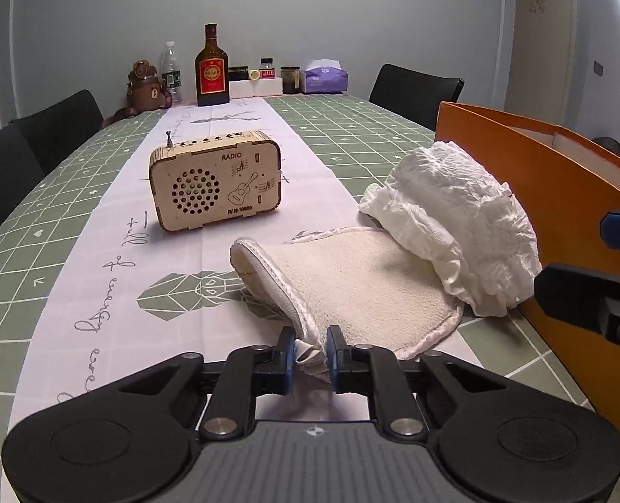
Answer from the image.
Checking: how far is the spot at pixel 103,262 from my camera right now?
about 23.4 cm
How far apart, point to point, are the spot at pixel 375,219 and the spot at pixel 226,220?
about 13.8 cm
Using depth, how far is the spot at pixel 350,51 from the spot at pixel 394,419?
about 122.3 cm
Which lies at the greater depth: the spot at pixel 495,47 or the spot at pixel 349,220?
the spot at pixel 495,47
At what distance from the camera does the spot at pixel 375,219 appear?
about 29.1 cm
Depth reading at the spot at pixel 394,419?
about 6.1 cm
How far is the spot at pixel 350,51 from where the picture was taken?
about 99.9 cm
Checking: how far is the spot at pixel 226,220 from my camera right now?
about 28.8 cm
